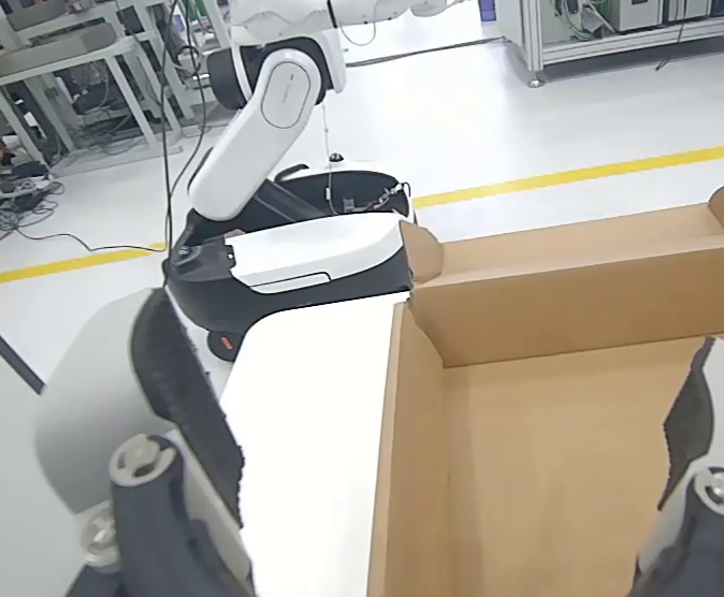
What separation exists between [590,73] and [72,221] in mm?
2957

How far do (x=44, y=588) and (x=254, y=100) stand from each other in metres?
1.07

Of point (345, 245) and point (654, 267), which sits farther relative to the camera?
point (345, 245)

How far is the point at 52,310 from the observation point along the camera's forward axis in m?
2.23

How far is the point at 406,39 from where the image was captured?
13.492ft

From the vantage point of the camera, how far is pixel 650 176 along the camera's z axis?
6.173 feet

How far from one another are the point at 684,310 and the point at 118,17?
147.50 inches

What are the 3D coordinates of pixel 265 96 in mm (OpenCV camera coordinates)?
(-224, -476, 1257)

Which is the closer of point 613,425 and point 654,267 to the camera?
point 613,425

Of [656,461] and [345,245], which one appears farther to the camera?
[345,245]

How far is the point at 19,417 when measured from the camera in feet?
1.78

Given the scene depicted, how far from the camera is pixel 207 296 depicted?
4.637ft

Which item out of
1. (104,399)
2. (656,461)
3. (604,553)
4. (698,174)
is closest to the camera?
(104,399)

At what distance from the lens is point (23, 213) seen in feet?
10.58

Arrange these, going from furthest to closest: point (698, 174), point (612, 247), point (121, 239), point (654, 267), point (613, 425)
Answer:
point (121, 239)
point (698, 174)
point (612, 247)
point (654, 267)
point (613, 425)

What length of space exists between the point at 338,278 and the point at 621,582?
114.6cm

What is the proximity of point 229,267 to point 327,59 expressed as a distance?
0.57m

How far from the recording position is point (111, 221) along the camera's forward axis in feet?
9.09

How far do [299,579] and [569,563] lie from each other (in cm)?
15.4

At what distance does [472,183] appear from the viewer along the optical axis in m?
2.19

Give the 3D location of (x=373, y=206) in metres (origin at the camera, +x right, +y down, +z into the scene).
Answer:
(0.038, -0.288, 1.634)

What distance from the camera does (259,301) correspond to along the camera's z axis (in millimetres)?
1389

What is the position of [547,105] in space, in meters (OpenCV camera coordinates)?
(0.969, -1.019, 2.612)
